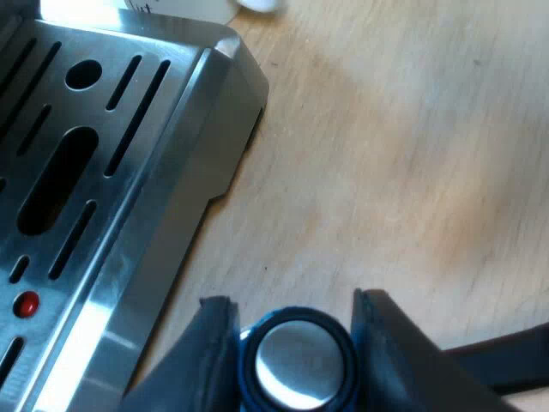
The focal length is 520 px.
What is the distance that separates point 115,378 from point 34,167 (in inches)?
3.97

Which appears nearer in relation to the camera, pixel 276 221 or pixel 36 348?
pixel 36 348

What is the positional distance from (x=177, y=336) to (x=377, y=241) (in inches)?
4.25

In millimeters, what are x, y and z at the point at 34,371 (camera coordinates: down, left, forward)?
(56, 91, 194)

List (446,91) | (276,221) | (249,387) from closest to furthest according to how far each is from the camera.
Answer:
(249,387), (276,221), (446,91)

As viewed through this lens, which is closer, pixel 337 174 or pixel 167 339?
pixel 167 339

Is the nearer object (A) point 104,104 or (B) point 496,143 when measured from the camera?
(A) point 104,104

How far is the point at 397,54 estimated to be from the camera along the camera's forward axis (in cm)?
30.9

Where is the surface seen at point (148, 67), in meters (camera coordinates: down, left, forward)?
(-0.073, 0.064, 0.253)

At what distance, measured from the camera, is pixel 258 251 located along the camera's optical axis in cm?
26.5

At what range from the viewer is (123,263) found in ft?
0.700

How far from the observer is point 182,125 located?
237 millimetres

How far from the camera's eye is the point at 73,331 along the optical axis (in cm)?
20.1

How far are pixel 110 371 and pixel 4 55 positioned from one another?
0.175 metres

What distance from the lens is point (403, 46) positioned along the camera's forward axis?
311mm

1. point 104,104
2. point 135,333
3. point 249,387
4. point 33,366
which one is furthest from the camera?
point 104,104

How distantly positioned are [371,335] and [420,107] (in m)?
0.213

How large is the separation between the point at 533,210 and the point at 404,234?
6.2cm

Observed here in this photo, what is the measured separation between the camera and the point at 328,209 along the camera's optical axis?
27.0 cm

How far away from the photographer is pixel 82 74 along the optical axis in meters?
0.260

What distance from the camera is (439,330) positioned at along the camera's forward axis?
236 millimetres

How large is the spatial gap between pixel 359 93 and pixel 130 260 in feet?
0.538

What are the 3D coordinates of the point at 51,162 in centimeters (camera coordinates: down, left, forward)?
(-2.5, 10.4, 23.8)
